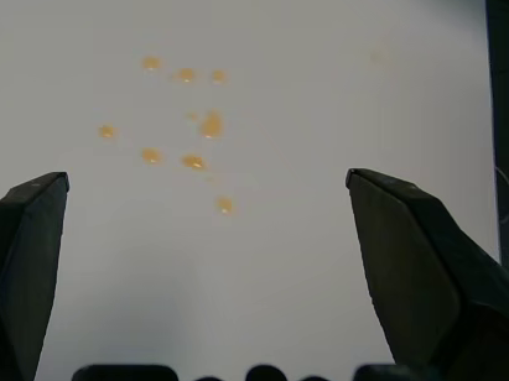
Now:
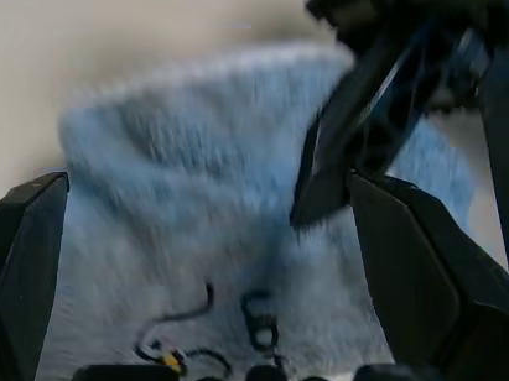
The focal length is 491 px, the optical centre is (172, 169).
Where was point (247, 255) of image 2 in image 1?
moved
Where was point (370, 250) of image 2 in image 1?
on the gripper
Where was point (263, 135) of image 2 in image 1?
moved
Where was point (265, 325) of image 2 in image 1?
moved
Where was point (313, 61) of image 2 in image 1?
moved
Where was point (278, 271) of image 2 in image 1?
moved
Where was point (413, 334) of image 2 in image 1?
on the gripper
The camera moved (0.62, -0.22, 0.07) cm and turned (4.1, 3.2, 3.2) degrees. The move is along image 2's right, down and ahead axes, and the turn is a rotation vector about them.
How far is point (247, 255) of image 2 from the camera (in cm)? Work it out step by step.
In image 1: it moved, so can't triangulate
Estimated depth ~ 15.2 cm
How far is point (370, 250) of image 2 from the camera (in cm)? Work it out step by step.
In image 1: it moves with the camera, so can't triangulate
Estimated depth ~ 11.0 cm
